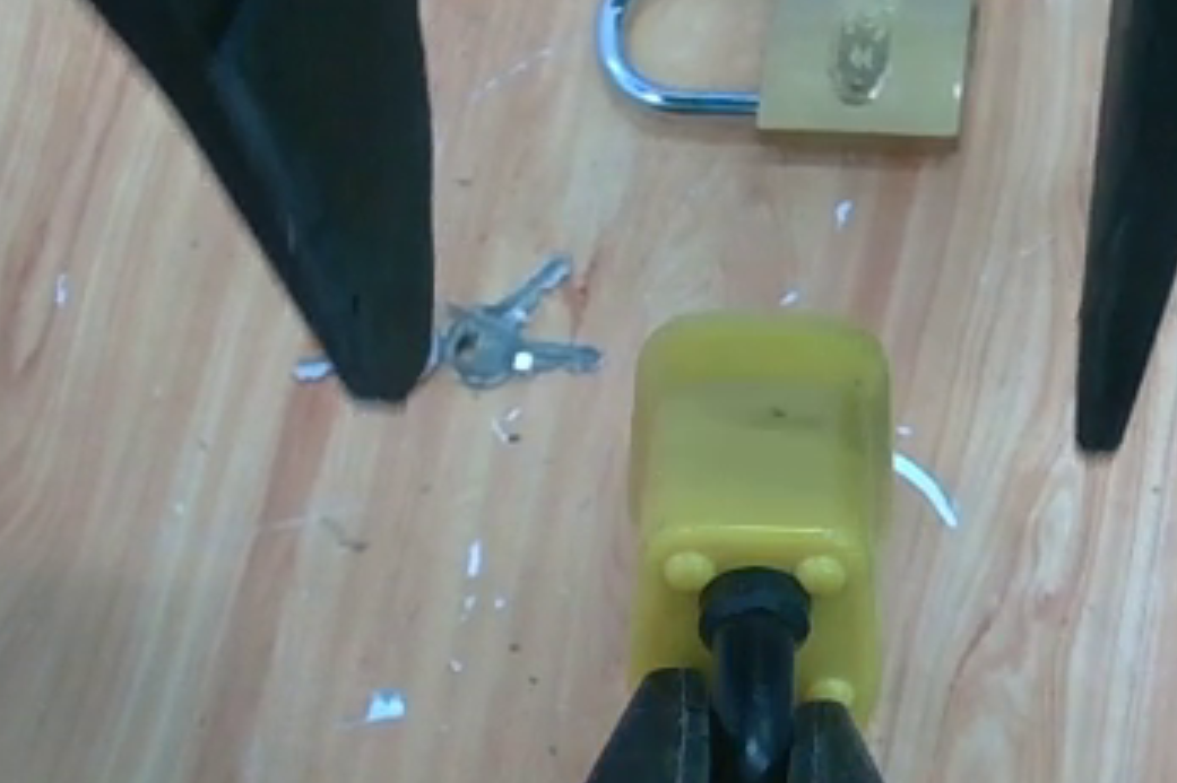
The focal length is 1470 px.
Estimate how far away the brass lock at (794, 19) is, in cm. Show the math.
Physical span ≈ 10.1 cm
Endpoints: (598, 14), (975, 24)
Span in the image = sqrt((975 - 598)^2 + (24 - 14)^2) = 377 px
Depth = focal length * physical span / span in the image = 1470 * 10.1 / 377 = 39.4 cm
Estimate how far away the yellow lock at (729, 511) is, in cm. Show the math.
Physical span ≈ 2.4 cm
Endpoints: (631, 507), (879, 519)
Span in the image = sqrt((879 - 631)^2 + (519 - 507)^2) = 248 px
Depth = focal length * physical span / span in the image = 1470 * 2.4 / 248 = 14.2 cm
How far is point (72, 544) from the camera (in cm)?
37.9
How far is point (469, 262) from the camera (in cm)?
38.1
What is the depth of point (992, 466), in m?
0.341
